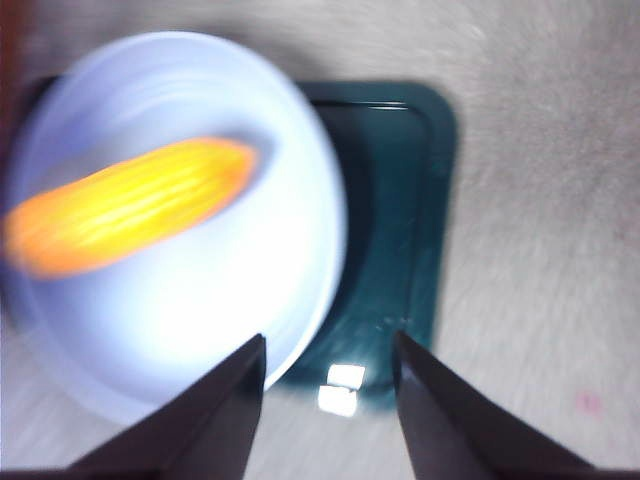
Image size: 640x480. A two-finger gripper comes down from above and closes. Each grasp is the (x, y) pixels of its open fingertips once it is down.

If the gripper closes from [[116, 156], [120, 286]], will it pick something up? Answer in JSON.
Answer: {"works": true}

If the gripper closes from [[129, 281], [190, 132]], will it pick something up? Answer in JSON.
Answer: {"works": true}

